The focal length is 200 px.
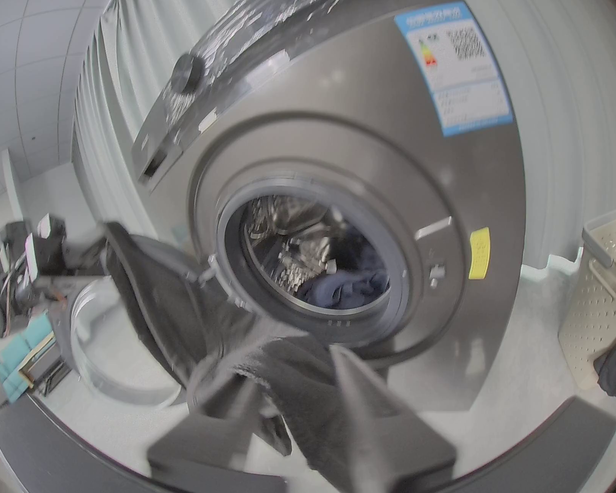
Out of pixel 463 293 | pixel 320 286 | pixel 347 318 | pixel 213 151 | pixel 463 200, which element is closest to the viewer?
pixel 463 200

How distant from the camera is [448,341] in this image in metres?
0.236

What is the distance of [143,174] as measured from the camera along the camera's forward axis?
1.047 ft

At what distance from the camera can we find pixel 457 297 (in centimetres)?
20.1

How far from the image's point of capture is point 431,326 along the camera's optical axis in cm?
23.9

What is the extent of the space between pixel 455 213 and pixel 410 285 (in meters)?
0.100

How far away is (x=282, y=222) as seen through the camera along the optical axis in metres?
0.646

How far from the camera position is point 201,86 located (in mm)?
176

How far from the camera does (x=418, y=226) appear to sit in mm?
189

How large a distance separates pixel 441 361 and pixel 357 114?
0.363 meters

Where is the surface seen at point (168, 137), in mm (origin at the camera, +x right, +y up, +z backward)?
(-215, 170, -239)

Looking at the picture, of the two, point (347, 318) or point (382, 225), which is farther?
point (347, 318)

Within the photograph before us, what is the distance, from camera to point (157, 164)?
0.297 m

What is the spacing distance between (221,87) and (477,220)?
1.004 ft

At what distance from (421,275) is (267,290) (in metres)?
0.325

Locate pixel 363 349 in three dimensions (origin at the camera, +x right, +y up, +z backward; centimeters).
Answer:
(10.0, -18.3, -32.4)

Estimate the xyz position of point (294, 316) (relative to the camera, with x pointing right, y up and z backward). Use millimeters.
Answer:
(-30, -155, -425)

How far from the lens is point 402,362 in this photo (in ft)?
0.968

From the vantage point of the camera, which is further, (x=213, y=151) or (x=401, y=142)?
(x=213, y=151)

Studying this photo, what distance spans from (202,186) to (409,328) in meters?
0.387

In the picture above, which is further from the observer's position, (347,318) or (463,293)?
(347,318)

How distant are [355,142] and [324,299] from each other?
0.354m

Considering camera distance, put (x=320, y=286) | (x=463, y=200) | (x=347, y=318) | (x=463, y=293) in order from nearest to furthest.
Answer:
(x=463, y=200)
(x=463, y=293)
(x=347, y=318)
(x=320, y=286)
